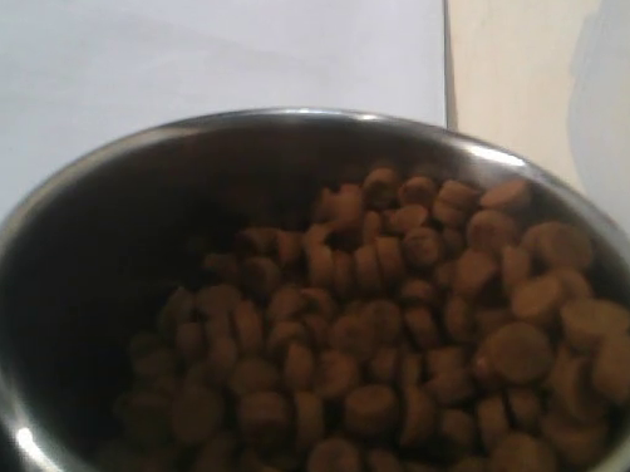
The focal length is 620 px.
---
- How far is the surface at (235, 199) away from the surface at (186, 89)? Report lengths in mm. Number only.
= 261
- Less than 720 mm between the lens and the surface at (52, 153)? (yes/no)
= Yes
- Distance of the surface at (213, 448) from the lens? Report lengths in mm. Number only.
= 64
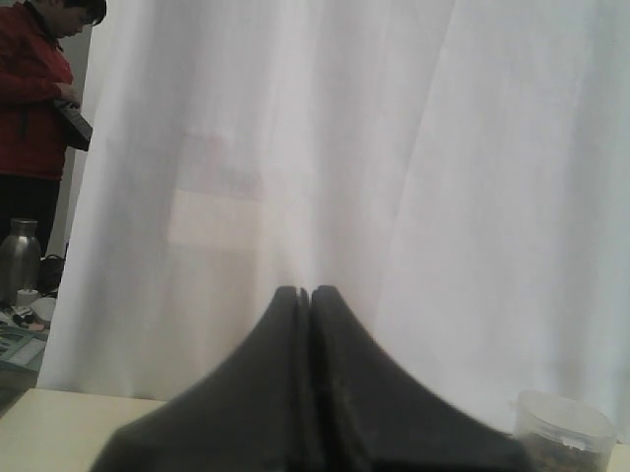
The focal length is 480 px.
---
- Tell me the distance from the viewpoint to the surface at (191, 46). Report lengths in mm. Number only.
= 618
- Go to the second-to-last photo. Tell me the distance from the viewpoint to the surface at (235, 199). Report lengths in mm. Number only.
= 125
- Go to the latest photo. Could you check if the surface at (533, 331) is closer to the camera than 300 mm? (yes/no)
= No
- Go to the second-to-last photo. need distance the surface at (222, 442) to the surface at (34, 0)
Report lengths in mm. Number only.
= 339
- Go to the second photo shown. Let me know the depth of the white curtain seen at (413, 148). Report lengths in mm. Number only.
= 675
